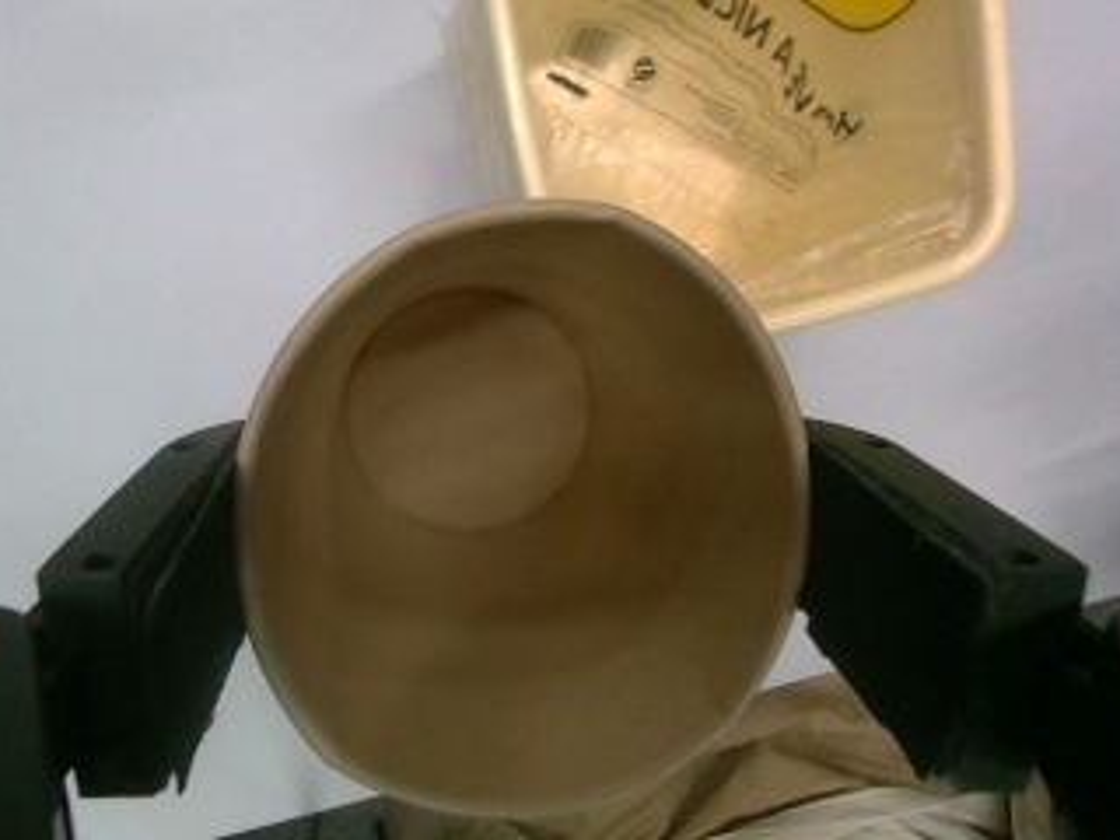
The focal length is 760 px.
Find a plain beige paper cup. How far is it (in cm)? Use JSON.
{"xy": [523, 470], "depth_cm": 16.2}
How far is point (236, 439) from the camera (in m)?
0.089
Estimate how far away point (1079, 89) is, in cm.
38.4
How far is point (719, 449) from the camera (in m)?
0.100
